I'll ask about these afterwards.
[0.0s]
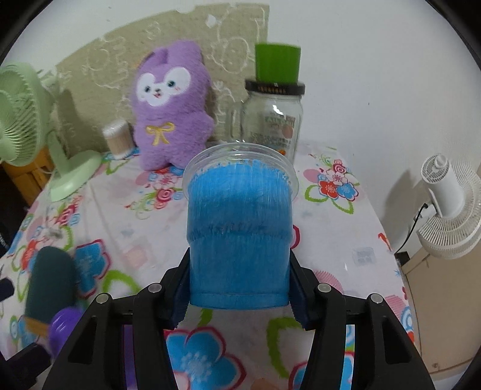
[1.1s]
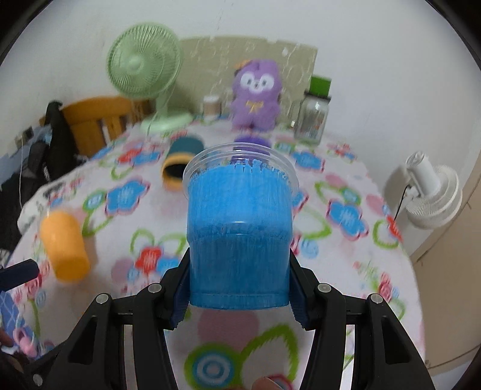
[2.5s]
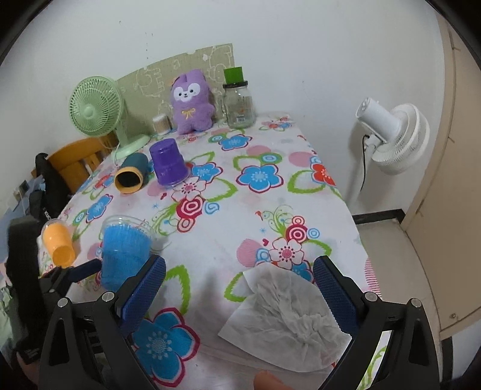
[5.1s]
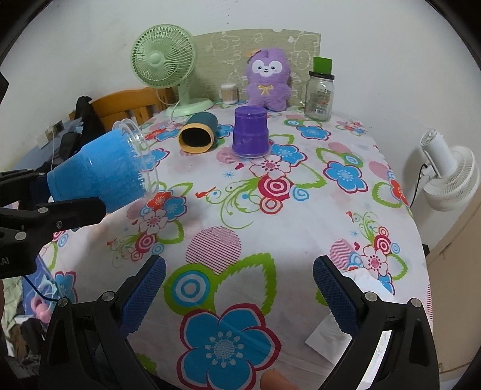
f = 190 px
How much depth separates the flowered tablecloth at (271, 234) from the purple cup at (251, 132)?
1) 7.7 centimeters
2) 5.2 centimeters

1) 7.7 centimeters

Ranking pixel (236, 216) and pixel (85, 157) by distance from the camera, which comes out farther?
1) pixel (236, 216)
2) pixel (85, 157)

1) pixel (236, 216)

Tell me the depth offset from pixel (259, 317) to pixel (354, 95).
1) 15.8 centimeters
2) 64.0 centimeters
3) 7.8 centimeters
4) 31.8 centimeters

4) 31.8 centimeters

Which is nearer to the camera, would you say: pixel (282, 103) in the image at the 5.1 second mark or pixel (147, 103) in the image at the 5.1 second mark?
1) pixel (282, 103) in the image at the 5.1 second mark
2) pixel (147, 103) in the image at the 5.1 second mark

1) pixel (282, 103) in the image at the 5.1 second mark

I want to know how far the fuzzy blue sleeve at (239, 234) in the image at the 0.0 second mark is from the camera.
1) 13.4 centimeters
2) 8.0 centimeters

2) 8.0 centimeters

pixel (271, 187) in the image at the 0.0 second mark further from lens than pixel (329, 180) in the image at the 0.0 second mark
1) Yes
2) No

2) No

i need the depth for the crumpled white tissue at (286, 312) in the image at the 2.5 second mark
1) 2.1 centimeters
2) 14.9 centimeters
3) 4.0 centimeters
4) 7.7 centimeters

2) 14.9 centimeters

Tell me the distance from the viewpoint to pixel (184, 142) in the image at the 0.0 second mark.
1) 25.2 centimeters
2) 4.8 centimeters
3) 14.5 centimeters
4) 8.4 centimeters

1) 25.2 centimeters

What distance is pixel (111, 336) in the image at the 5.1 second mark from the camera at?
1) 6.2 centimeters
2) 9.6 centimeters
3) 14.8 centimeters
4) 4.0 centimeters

4) 4.0 centimeters

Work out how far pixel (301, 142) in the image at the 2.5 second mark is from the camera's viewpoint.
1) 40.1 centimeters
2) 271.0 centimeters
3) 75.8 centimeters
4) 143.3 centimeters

1) 40.1 centimeters

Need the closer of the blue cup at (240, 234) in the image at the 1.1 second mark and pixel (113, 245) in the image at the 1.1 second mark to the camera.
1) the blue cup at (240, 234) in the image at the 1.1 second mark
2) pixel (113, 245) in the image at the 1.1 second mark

1) the blue cup at (240, 234) in the image at the 1.1 second mark

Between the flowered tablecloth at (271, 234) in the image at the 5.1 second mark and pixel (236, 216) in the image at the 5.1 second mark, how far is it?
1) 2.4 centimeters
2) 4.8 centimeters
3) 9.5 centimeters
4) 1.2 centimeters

2) 4.8 centimeters

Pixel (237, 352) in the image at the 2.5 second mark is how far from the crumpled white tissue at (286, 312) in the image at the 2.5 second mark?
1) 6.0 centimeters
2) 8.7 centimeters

1) 6.0 centimeters

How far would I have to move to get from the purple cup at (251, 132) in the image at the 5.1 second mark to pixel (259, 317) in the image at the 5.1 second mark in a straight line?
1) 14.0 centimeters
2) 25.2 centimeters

2) 25.2 centimeters

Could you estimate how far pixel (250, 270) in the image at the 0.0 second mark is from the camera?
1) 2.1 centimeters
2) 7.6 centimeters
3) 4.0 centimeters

2) 7.6 centimeters

